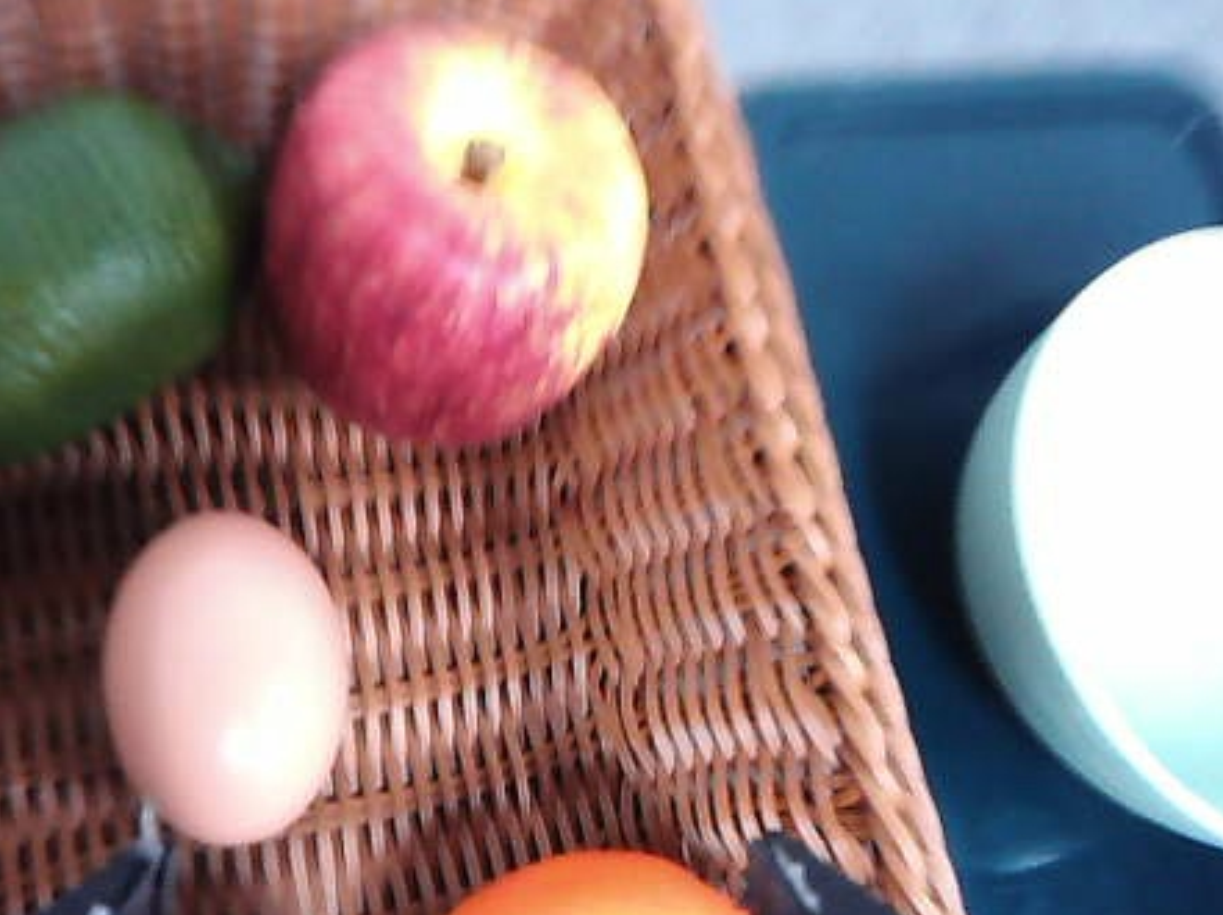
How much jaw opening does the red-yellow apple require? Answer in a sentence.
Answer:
The width across the red-yellow apple works out to 67 millimeters.
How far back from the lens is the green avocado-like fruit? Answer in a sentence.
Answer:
Along the camera's viewing axis, the green avocado-like fruit is 207 millimeters out.
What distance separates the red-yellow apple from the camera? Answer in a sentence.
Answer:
The depth of the red-yellow apple is 209 millimeters.
